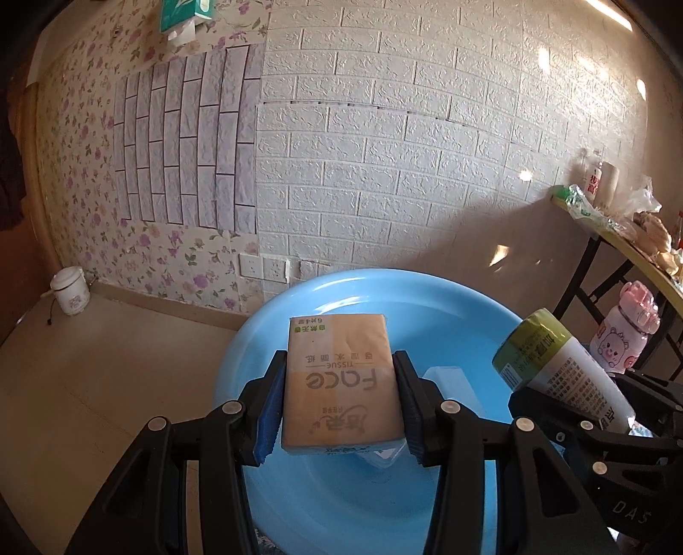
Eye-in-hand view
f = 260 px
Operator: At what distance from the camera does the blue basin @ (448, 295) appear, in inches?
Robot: 9.6in
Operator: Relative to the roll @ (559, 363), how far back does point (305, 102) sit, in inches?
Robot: 18.0in
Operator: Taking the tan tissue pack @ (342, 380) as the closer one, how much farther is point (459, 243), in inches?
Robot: 24.4in
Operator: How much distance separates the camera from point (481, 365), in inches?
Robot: 8.7in
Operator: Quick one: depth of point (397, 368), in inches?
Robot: 4.0in
